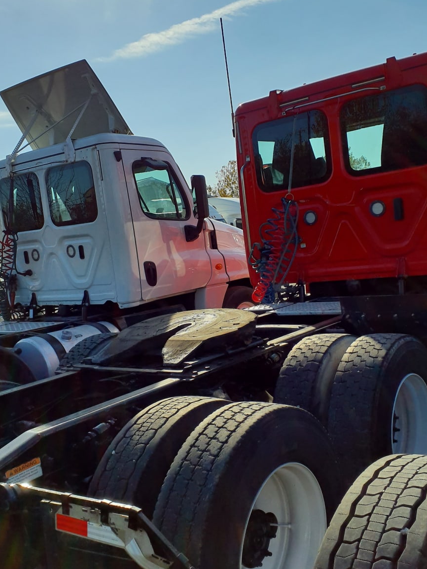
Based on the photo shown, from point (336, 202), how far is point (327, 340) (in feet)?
7.71

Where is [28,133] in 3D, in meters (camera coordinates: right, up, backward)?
(-2.16, 1.77, -7.38)

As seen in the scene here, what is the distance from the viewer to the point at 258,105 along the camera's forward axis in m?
6.10

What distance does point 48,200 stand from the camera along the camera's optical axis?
6564 millimetres

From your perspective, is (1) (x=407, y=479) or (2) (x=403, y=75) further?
(2) (x=403, y=75)

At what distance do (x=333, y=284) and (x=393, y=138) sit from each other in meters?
1.59

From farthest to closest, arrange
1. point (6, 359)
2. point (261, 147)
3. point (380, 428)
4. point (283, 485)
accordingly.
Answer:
point (261, 147), point (6, 359), point (380, 428), point (283, 485)

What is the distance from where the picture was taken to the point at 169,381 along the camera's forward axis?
3.09 metres

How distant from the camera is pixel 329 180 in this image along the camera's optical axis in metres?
5.80

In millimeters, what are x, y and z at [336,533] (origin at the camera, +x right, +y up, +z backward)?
(396, -803, -2004)

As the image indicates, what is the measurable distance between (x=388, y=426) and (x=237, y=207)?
12727mm

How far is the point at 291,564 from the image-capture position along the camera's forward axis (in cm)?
268

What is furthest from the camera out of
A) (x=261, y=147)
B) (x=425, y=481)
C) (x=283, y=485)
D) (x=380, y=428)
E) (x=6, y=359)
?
(x=261, y=147)

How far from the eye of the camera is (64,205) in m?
6.44

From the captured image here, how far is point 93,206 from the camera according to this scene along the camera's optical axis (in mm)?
6190

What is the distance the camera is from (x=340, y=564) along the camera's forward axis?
191 centimetres

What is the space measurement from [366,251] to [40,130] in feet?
13.6

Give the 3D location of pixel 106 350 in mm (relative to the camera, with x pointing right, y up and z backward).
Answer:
(-646, -401, -3796)

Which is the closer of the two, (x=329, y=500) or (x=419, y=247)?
(x=329, y=500)

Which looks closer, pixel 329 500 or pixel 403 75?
pixel 329 500

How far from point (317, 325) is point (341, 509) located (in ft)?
7.88

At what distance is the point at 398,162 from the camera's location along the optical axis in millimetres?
5451

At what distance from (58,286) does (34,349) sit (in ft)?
4.68
